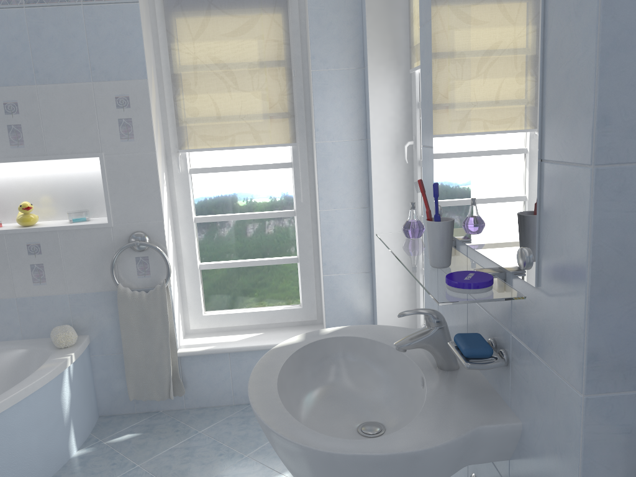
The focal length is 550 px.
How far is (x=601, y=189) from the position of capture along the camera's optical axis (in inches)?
29.2

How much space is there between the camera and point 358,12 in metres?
2.55

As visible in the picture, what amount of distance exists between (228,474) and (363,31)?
205 centimetres

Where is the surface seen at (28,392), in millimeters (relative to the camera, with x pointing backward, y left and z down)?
(-2225, 1171, 621)

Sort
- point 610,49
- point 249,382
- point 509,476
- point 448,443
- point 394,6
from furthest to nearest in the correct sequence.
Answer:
point 394,6, point 249,382, point 509,476, point 448,443, point 610,49

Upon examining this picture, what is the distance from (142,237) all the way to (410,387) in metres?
1.75

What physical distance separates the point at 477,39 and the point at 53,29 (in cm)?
212

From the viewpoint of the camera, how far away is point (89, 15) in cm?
248

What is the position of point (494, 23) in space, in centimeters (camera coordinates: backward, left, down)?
(-102, -33, -40)

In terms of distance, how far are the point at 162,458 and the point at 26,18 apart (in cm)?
206

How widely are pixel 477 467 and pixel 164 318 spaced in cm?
179

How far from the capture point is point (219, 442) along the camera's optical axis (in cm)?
255

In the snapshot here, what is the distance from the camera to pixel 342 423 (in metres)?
1.32

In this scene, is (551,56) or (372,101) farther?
(372,101)

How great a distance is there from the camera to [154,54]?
2.72 metres

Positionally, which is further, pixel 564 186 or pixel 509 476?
pixel 509 476

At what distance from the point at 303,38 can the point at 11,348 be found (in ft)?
6.86

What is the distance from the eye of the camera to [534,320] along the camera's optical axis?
945mm

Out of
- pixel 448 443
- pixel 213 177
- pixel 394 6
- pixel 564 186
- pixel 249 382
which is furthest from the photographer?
pixel 213 177

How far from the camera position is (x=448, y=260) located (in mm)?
1118

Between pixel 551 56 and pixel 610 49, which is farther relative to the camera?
pixel 551 56

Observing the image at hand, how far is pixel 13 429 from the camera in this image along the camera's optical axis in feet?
7.11

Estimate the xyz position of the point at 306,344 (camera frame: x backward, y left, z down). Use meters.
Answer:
(-1.47, 0.03, 0.28)
